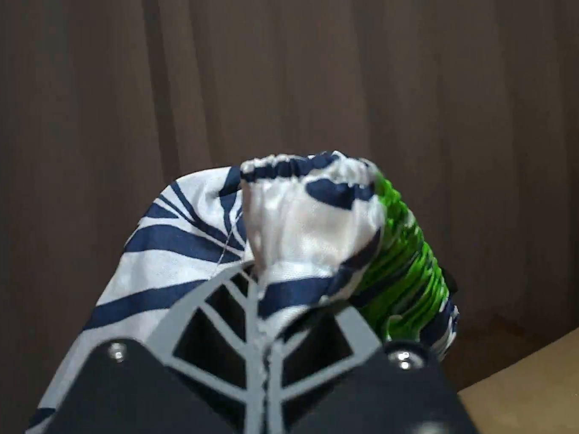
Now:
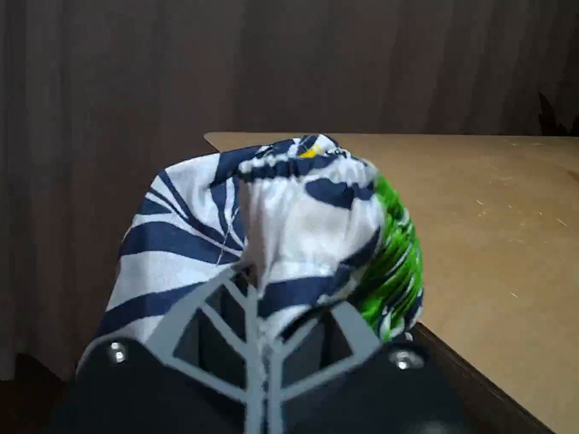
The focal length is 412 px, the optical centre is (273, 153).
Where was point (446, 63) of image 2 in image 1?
[570, 165]
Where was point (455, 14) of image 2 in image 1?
[564, 116]
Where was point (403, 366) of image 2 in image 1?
on the gripper
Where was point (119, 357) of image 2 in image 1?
on the gripper
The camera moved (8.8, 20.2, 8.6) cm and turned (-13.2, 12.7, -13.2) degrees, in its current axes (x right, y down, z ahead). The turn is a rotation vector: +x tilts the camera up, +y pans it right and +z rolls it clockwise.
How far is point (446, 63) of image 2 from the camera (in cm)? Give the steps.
Match in image 1: (570, 165)
Lens distortion: too large to triangulate
Depth: about 125.7 cm
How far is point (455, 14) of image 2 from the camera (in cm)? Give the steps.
Match in image 1: (564, 116)
Lens distortion: too large to triangulate
Depth: about 121.3 cm
